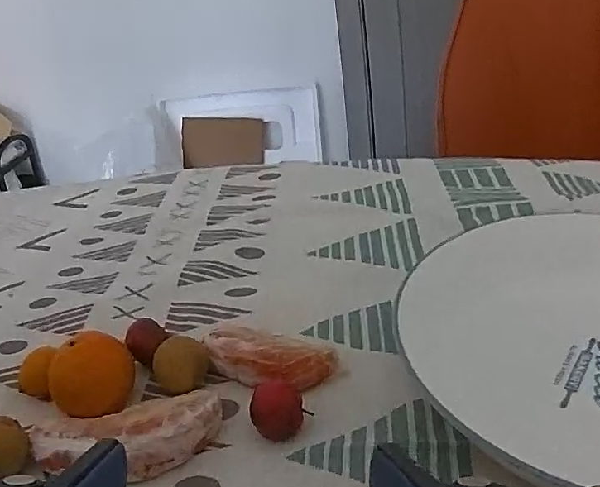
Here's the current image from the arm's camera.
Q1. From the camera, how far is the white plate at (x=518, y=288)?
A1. around 29.7 cm

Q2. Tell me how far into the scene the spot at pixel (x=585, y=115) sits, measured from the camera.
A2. around 69.8 cm

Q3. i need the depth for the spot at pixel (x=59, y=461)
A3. around 22.6 cm

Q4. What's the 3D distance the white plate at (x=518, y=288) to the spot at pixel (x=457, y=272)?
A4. around 3.6 cm

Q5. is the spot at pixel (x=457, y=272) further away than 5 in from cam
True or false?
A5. true

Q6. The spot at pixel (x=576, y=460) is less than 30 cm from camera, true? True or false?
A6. true

